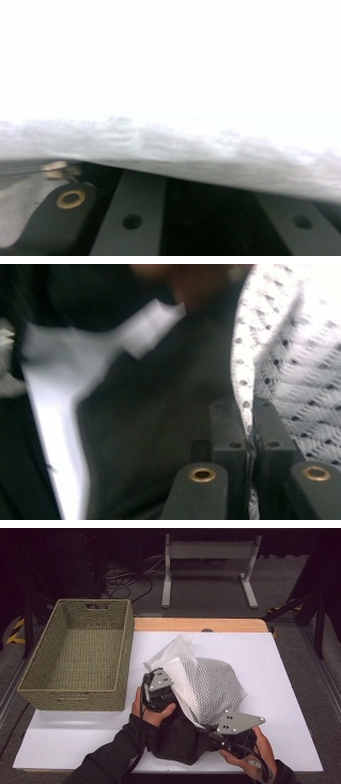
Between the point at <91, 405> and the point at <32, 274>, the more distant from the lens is the point at <91, 405>.
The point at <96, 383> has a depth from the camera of 25.1cm.
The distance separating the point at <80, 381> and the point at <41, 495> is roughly 11.4cm.
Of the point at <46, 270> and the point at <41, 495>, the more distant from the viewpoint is the point at <41, 495>.
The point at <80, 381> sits 25.4cm from the camera.
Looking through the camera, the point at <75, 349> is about 27.4cm away.
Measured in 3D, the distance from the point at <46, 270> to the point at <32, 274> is 1.0cm.
